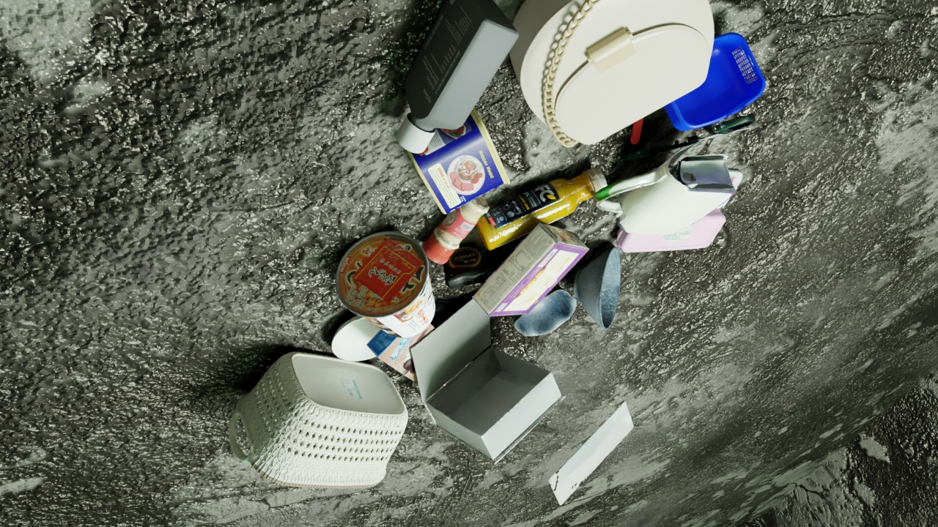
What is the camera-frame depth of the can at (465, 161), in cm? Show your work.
Opposite edges: (422, 181), (494, 144)
Real size across the view ≈ 9.7 cm
Size in the image = sqrt((494 - 422)^2 + (181 - 144)^2) = 81 px
Focal length ≈ 670 px
Distance = focal length * real size / size in the image = 670 * 9.7 / 81 = 80.2 cm
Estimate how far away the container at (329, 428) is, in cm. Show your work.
Opposite edges: (230, 419), (408, 419)
Real size across the view ≈ 26.9 cm
Size in the image = 408 - 230 = 178 px
Distance = focal length * real size / size in the image = 670 * 26.9 / 178 = 101.3 cm
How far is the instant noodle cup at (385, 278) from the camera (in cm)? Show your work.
Opposite edges: (397, 231), (397, 335)
Real size across the view ≈ 14.1 cm
Size in the image = 335 - 231 = 104 px
Distance = focal length * real size / size in the image = 670 * 14.1 / 104 = 90.8 cm
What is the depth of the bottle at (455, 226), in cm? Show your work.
Opposite edges: (481, 196), (430, 260)
Real size across the view ≈ 11.1 cm
Size in the image = sqrt((481 - 430)^2 + (260 - 196)^2) = 82 px
Distance = focal length * real size / size in the image = 670 * 11.1 / 82 = 90.7 cm
